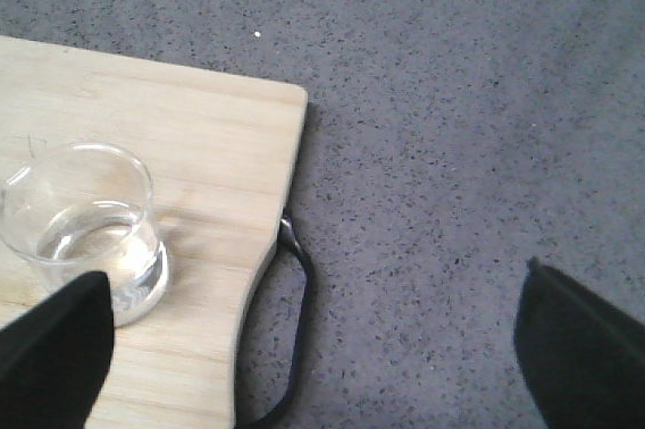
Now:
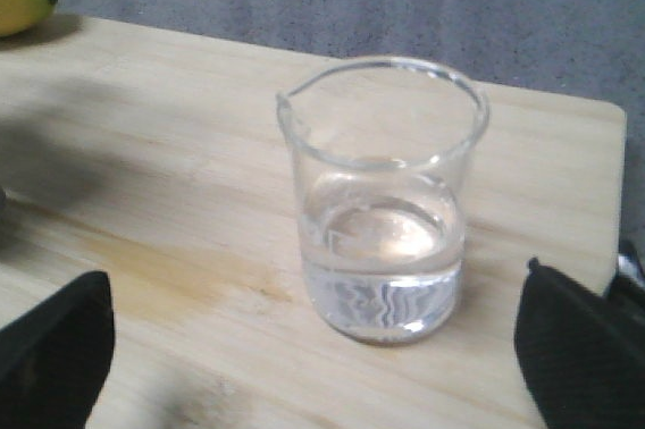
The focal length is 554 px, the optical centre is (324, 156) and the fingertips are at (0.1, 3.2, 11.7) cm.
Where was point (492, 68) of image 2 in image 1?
[223, 36]
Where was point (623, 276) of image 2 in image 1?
[284, 235]
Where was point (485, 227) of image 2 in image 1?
[193, 218]
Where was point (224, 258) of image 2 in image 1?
out of view
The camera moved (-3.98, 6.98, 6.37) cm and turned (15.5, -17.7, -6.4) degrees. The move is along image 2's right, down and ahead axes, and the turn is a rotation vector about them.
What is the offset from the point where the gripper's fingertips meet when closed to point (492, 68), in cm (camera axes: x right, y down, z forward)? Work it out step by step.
In image 1: (223, 36)
Lens distortion: small
With the camera's turn undone = (223, 36) rotated by (-15.5, 17.7, 6.4) degrees = (402, 188)
Parallax in y = 188 - 68 = 120 px
Pixels from centre = 188 - 156 = 32 px
Depth = (focal length * move down - pixels from centre * move ahead) / parallax = (554 * 6.98 - 32 * 6.37) / 120 = (3866.92 - 203.84) / 120 = 3663.08 / 120 = 30.5 cm
Right of the camera = (x - centre x) * depth / focal length = (492 - 324) * 30.5 / 554 = 9.2 cm
Down from the camera = (y - centre y) * depth / focal length = (68 - 156) * 30.5 / 554 = -4.8 cm
From the fingertips = (right, down, depth) - fingertips = (9.2, -4.8, 30.5) - (0.1, 3.2, 11.7) = (9.1, -8.0, 18.8) cm
Between the fingers? no
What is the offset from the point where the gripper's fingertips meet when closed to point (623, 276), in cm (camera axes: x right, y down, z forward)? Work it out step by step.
In image 1: (284, 235)
Lens distortion: small
With the camera's turn undone = (284, 235) rotated by (-15.5, 17.7, 6.4) degrees = (443, 408)
Parallax in x = 443 - 623 = -180 px
Pixels from centre = 443 - 324 = 119 px
Depth = (focal length * move right - pixels from centre * move ahead) / parallax = (554 * (-3.98) - 119 * 6.37) / (-180) = (-2204.92 - 758.03) / (-180) = -2962.95 / (-180) = 16.5 cm
Right of the camera = (x - centre x) * depth / focal length = (623 - 324) * 16.5 / 554 = 8.9 cm
Down from the camera = (y - centre y) * depth / focal length = (276 - 156) * 16.5 / 554 = 3.6 cm
From the fingertips = (right, down, depth) - fingertips = (8.9, 3.6, 16.5) - (0.1, 3.2, 11.7) = (8.8, 0.4, 4.8) cm
Between the fingers? no
